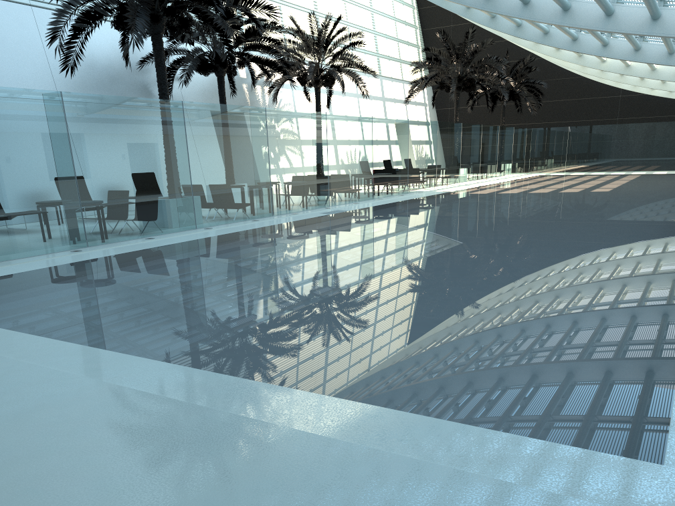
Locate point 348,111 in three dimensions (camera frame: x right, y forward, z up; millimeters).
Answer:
(555, 32081, 7160)

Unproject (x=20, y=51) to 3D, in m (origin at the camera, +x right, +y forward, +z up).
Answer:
(-8.68, 17.25, 5.40)

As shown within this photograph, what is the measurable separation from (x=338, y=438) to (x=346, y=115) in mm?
16475

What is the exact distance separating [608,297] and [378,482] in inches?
179

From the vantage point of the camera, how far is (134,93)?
20.3 meters

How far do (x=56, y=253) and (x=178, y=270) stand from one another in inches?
127

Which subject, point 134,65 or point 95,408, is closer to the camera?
point 95,408

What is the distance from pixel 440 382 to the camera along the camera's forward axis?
3955 mm

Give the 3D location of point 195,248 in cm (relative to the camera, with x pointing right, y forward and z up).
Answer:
(-259, 1080, 7)

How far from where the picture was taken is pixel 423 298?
642 cm

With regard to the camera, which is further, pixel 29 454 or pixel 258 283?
pixel 258 283

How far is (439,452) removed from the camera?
2931 mm

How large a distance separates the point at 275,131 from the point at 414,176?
8.88 meters

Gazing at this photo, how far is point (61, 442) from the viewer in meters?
3.13

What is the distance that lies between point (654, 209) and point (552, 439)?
13.7m

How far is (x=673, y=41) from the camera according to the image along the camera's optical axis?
18845 mm

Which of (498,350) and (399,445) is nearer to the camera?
(399,445)

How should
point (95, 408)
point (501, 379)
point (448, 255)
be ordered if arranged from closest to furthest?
1. point (95, 408)
2. point (501, 379)
3. point (448, 255)

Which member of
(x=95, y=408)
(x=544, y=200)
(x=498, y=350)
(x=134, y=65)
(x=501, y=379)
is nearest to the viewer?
(x=95, y=408)

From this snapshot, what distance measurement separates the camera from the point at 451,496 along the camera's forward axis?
2470 mm

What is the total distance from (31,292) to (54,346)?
2.76m

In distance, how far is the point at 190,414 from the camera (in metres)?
3.45

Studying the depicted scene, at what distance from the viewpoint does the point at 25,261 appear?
31.5 ft
